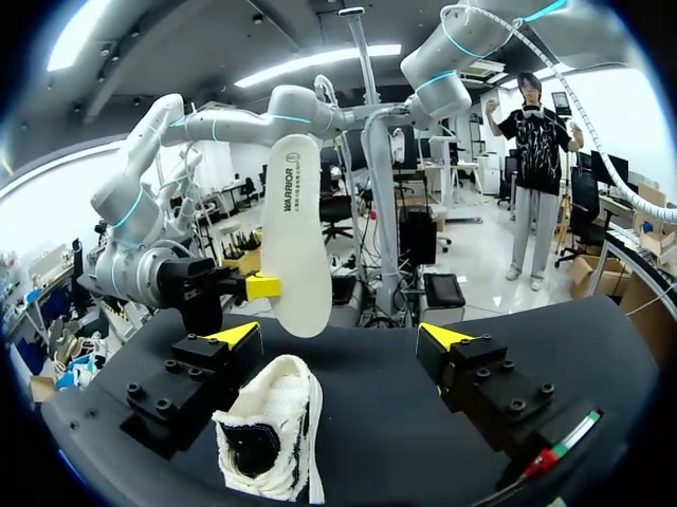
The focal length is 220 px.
sensor-to-pixel (386,340) distance (centimeters):
33
pixel (166,296) depth estimate (centimeters):
24
pixel (235,179) distance from lens (centimeters):
592
farther target (pixel (490,281), pixel (427,100)):
pixel (490,281)
depth reading for pixel (337,308) (centimeters):
111
